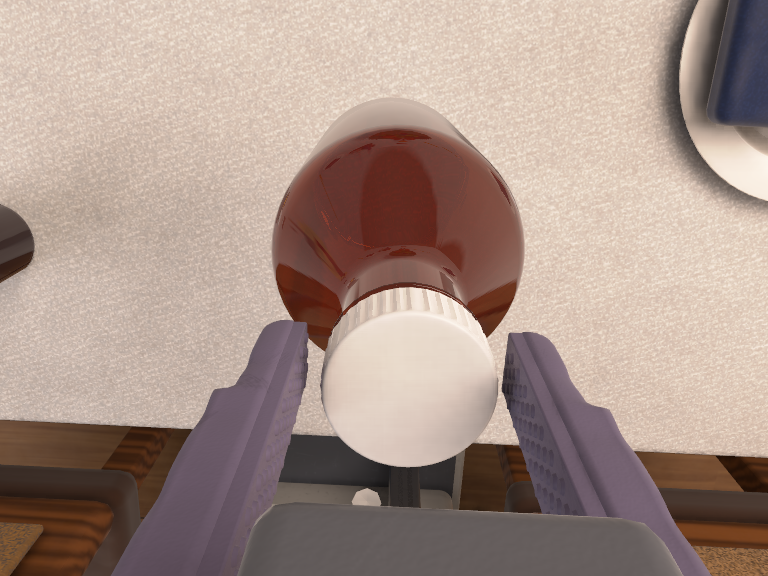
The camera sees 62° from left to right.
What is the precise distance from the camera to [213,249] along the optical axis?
2.082 feet

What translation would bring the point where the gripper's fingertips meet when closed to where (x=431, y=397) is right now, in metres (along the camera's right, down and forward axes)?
(0.005, 0.008, -0.019)

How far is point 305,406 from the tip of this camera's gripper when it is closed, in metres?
0.544

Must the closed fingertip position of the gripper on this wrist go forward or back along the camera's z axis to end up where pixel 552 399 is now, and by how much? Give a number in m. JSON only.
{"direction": "back", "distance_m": 0.036}

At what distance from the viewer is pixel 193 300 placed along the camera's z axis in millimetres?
653

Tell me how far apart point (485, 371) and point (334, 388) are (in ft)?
0.116

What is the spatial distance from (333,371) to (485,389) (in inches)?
1.40

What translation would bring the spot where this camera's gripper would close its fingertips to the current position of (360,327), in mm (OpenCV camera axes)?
(-11, -9, -25)

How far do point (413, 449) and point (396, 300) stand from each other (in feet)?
0.121

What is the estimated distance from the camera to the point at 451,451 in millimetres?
154

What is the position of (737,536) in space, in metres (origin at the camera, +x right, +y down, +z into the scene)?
(0.540, 0.380, 0.971)

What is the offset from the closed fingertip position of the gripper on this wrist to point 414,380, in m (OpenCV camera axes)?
(0.001, 0.004, -0.020)

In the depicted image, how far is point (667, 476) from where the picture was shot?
1.598m

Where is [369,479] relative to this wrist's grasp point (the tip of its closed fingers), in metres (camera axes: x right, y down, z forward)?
(-0.037, 0.389, 1.182)

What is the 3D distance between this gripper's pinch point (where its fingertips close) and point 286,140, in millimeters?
468

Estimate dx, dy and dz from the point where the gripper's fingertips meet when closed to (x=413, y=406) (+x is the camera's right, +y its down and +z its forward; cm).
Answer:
(0.1, 1.0, -1.8)

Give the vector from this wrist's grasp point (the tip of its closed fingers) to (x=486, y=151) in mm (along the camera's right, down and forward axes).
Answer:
(91, -146, 430)

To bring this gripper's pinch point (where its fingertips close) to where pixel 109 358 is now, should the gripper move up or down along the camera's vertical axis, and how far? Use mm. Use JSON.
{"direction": "down", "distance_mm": 57}

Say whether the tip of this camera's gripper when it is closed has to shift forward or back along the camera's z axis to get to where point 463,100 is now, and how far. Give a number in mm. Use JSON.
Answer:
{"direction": "forward", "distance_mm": 415}

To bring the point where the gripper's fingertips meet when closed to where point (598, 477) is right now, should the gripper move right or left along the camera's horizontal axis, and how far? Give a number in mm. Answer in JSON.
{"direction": "right", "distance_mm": 30}
